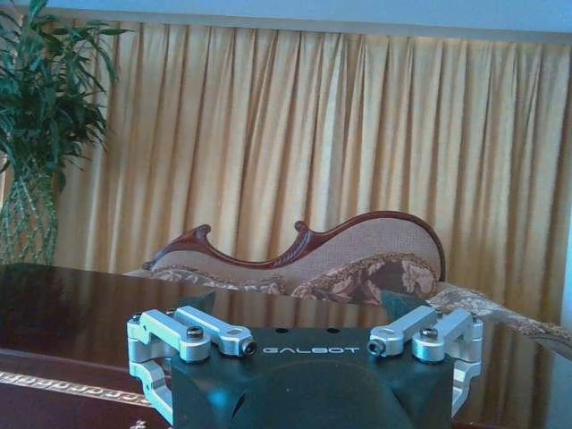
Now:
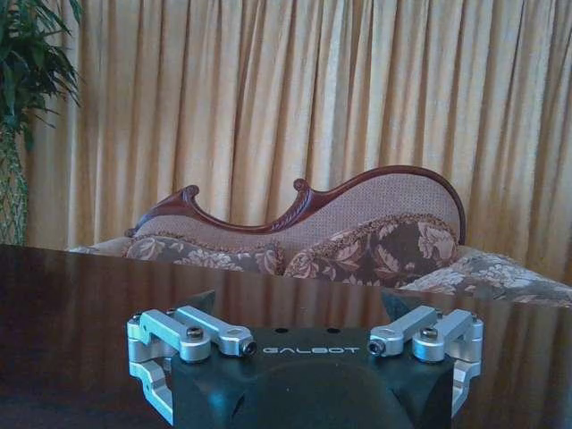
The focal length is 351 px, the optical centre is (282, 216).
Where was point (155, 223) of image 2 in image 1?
[171, 258]
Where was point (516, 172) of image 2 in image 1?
[492, 217]
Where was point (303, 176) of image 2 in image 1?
[302, 218]
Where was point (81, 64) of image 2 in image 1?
[109, 116]
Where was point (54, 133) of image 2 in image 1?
[82, 175]
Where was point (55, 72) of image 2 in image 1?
[90, 125]
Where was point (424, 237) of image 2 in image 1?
[407, 273]
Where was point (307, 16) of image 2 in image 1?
[308, 81]
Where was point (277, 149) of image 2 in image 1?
[279, 193]
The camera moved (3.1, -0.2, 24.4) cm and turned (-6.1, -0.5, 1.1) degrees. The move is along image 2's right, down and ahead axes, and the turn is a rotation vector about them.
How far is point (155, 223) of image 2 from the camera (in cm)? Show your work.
Match in image 1: (171, 258)
Lens distortion: small
With the camera's turn undone = (171, 258) rotated by (6.1, 0.5, -1.1) degrees = (176, 222)
Parallax in x = 176 - 155 = 21 px
Pixels from centre = 176 - 282 = -106 px
Depth = (focal length · move right - pixels from centre · move ahead) / parallax = (351 · 3.1 - (-106) · 24.4) / 21 = (1088.1 - (-2586.4)) / 21 = 3674.5 / 21 = 175.0 cm
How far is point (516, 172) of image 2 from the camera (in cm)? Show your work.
Match in image 1: (492, 217)
Lens distortion: small
With the camera's turn undone = (492, 217) rotated by (6.1, 0.5, -1.1) degrees = (497, 175)
Parallax in x = 497 - 516 = -19 px
Pixels from centre = 497 - 282 = 215 px
Depth = (focal length · move right - pixels from centre · move ahead) / parallax = (351 · 3.1 - 215 · 24.4) / (-19) = (1088.1 - 5246) / (-19) = -4157.9 / (-19) = 218.8 cm
